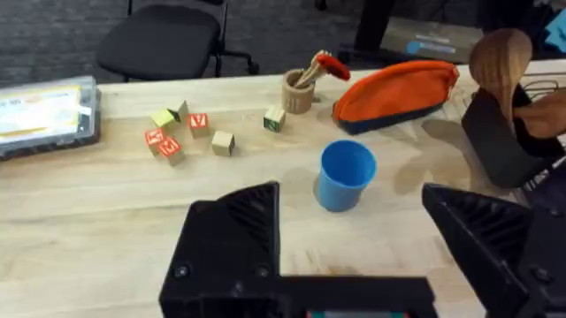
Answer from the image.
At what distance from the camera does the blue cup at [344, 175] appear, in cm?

Approximately 50.8 cm

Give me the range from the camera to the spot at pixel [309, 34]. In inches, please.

Approximately 82.5 in

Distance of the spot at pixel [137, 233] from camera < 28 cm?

No

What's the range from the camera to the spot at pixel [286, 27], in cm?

Approximately 211.9 cm

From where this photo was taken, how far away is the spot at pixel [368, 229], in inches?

Approximately 19.5 in

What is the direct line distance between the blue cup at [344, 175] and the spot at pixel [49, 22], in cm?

Approximately 240.5 cm

